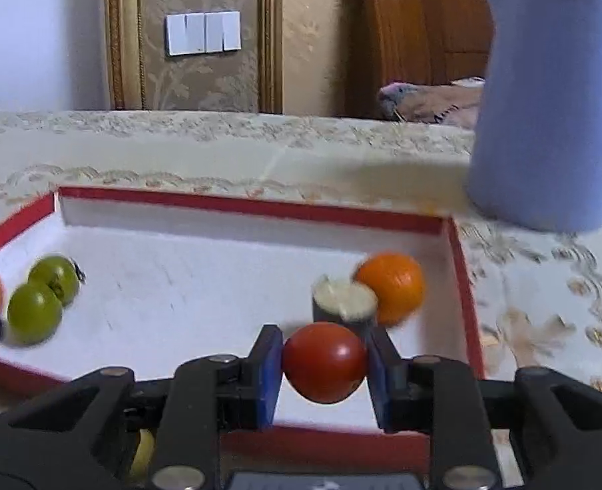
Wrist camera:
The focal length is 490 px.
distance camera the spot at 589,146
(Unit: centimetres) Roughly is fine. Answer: 36 centimetres.
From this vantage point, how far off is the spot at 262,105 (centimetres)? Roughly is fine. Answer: 118 centimetres.
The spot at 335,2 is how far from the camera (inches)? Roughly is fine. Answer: 48 inches.
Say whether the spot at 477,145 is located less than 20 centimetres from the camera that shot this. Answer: No.
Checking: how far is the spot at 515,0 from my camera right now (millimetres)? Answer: 355 millimetres.
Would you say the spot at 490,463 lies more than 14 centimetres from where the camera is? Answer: No.
